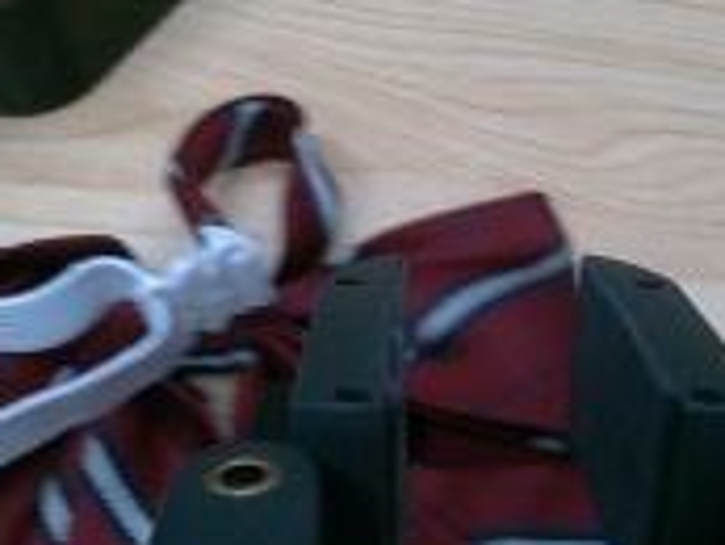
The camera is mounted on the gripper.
Compute the depth of the spot at pixel (x=597, y=232) in camera coordinates. I need it in cm. Just the number.

17.8

What depth does the camera see the spot at pixel (x=60, y=207) at? I need it in cm. Just the number.

19.6

how far between the spot at pixel (x=56, y=140) and the spot at pixel (x=597, y=232)
I need it in cm. Just the number.

12.0

how far between the spot at pixel (x=701, y=454) and the spot at pixel (x=320, y=215)
I need it in cm. Just the number.

10.8

So how far away from us is the spot at pixel (x=320, y=215) in this picture? I need it in cm. Just the number.

17.1

Checking: how far is the spot at pixel (x=178, y=299) from the spot at pixel (x=60, y=207)? I need it in cm. Just the number.

6.3

Is the spot at pixel (x=56, y=140) nearer than 8.6 cm to the camera or not?

Nope

